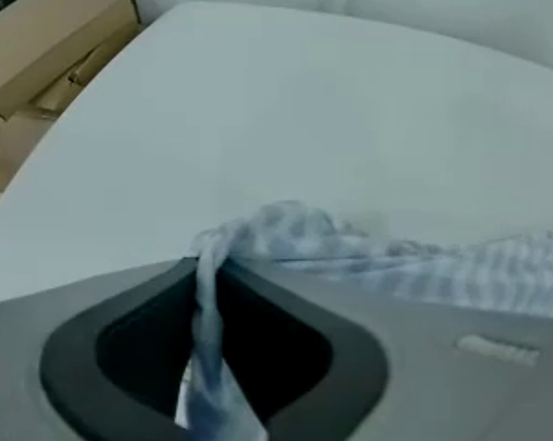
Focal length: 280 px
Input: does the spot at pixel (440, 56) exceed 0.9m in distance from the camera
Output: No.
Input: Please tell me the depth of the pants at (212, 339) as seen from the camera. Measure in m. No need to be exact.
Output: 0.11m.
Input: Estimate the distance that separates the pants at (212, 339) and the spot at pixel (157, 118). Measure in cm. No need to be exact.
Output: 24cm.
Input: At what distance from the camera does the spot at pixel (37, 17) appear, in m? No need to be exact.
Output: 0.24m.
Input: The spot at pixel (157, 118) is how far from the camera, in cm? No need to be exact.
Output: 27cm.
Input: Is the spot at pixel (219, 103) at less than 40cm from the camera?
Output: Yes.
